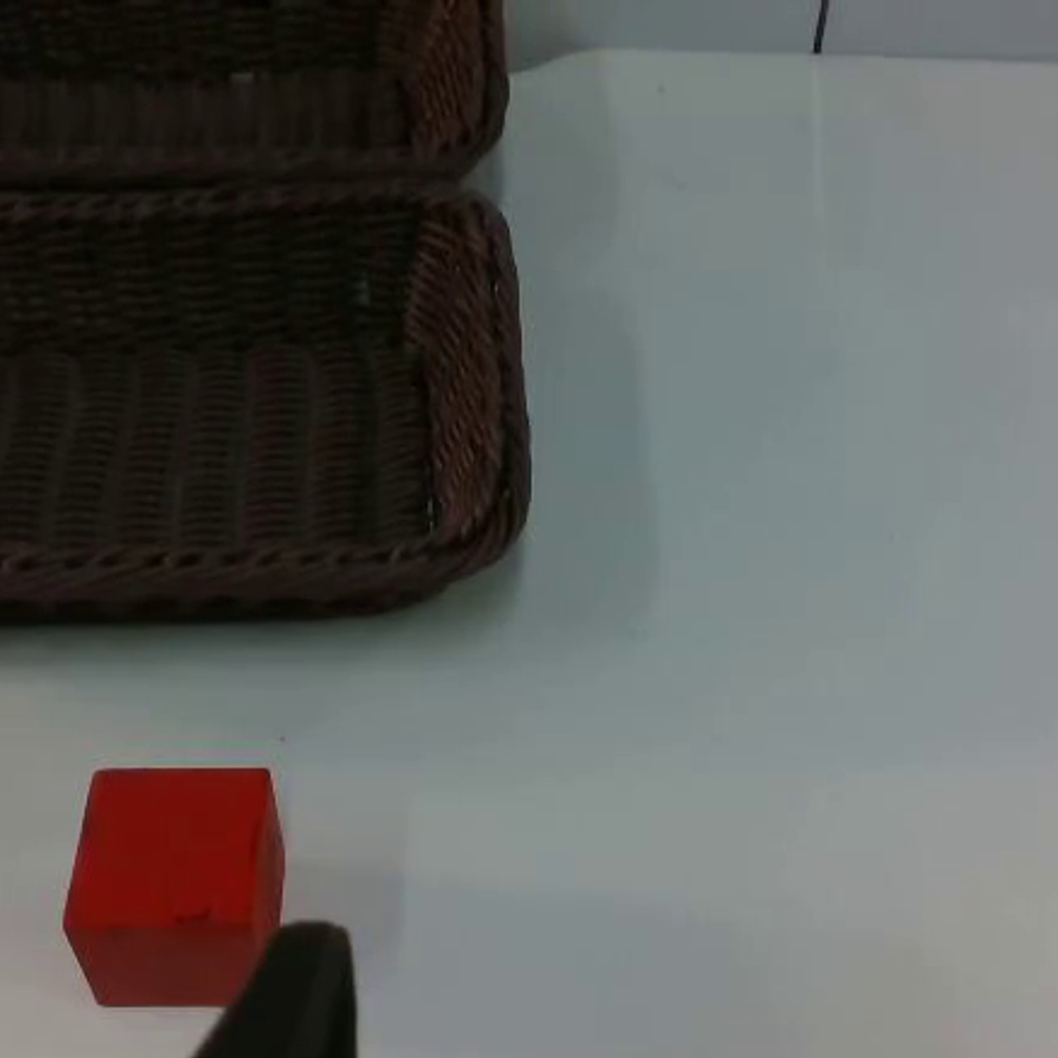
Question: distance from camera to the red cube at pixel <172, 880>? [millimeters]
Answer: 383

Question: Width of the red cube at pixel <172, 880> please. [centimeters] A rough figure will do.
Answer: 6

